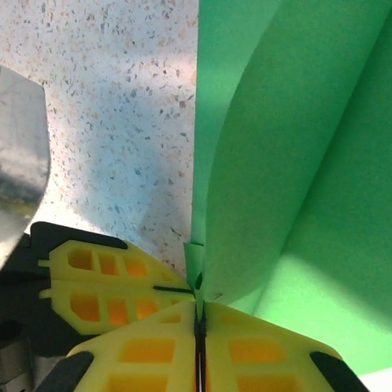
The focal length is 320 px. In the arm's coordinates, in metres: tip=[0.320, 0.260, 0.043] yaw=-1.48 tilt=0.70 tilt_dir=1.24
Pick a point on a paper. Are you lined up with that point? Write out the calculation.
Paper: at (317, 188)
Going straight down, the gripper lands at: (234, 293)
Offset right in the picture: about 0.021 m
Offset up in the picture: about 0.036 m
Picture right, in the arm's axes = (cos(yaw), sin(yaw)) = (cos(-1.48), sin(-1.48)) = (0.091, -0.996)
Picture up, in the arm's axes = (-sin(yaw), cos(yaw)) = (0.996, 0.091)
Move = offset right * picture right + offset up * picture up = 0.021 * (0.091, -0.996) + 0.036 * (0.996, 0.091) = (0.038, -0.018) m
New position = tip + move = (0.320, 0.260) + (0.038, -0.018) = (0.358, 0.242) m
Distance to move = sqrt(0.038^2 + (-0.018)^2) = 0.042 m
Lined up (within 0.02 m)? 0.042 >= 0.02, so no
